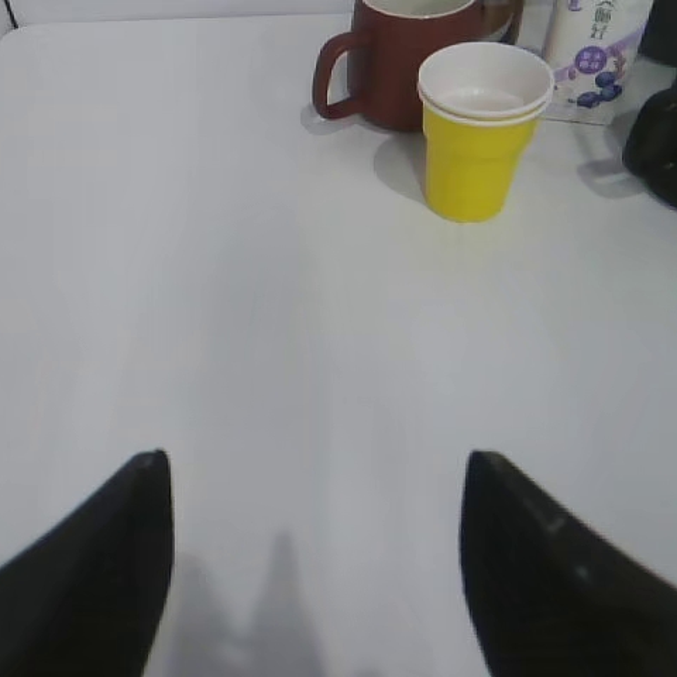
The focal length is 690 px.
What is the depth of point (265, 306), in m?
0.381
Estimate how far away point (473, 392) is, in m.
0.337
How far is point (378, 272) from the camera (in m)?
0.394
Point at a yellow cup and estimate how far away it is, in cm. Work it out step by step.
Pixel: (481, 123)
Opposite edges: (485, 43), (485, 219)
Apparent span = 219 - 43 = 176 px
Real span ≈ 9.9 cm
Distance = focal length * real span / apparent span = 690 * 9.9 / 176 = 38.8 cm
